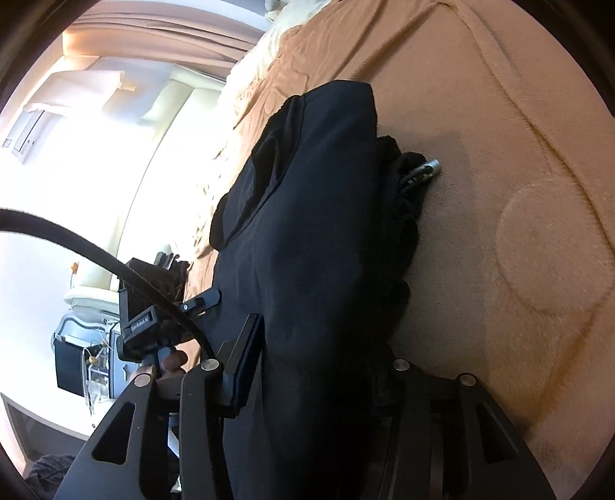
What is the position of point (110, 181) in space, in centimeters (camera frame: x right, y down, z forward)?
(-103.5, -42.8, 92.2)

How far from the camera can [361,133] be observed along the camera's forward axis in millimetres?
106

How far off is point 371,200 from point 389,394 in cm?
7.3

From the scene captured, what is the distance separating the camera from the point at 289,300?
0.296 feet

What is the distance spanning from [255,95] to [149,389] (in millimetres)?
801

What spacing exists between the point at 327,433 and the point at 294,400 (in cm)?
1.8

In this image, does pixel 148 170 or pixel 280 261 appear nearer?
pixel 280 261

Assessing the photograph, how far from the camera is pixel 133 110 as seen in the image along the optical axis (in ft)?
3.132

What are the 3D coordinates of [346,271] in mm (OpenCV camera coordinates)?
(15, 4, 86)

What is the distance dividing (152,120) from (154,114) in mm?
48

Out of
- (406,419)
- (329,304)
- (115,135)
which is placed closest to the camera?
(406,419)

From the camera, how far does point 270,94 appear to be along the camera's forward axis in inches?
17.85

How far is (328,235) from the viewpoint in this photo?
0.093 m

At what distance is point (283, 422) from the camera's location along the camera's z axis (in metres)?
0.074

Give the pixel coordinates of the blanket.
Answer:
(499, 154)

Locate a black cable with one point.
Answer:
(115, 265)

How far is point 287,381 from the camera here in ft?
0.260

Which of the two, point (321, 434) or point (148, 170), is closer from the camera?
point (321, 434)

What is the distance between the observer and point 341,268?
0.087 m
